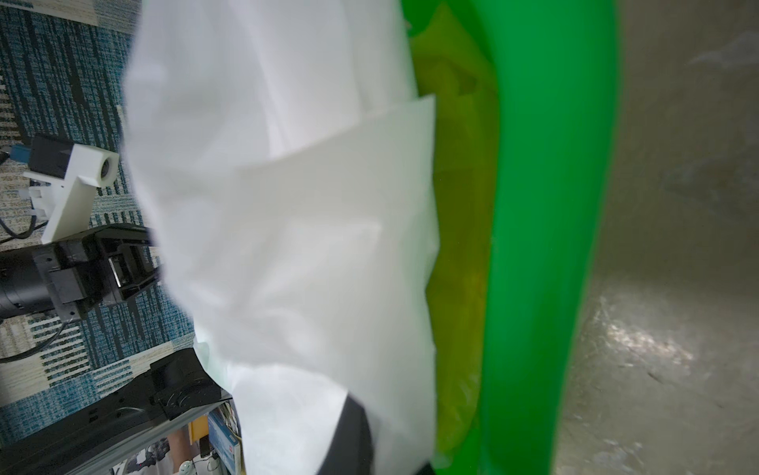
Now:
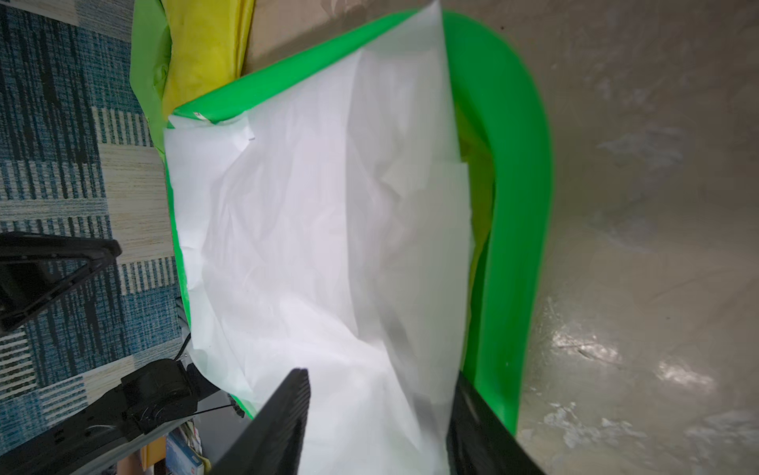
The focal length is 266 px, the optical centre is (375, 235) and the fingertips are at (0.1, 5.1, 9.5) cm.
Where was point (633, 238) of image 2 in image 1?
[748, 207]
